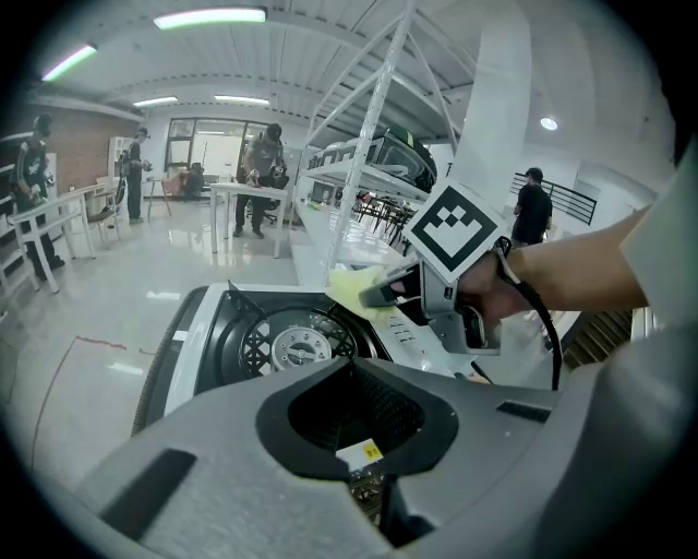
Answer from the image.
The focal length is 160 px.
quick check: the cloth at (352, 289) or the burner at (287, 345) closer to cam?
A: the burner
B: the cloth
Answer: A
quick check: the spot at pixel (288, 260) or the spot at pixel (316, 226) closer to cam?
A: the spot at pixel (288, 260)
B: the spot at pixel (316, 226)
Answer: B
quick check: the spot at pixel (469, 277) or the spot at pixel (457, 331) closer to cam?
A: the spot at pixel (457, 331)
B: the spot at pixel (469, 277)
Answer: B
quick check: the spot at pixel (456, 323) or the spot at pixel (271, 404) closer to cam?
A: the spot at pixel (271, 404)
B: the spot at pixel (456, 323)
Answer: A
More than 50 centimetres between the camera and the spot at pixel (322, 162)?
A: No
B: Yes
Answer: B
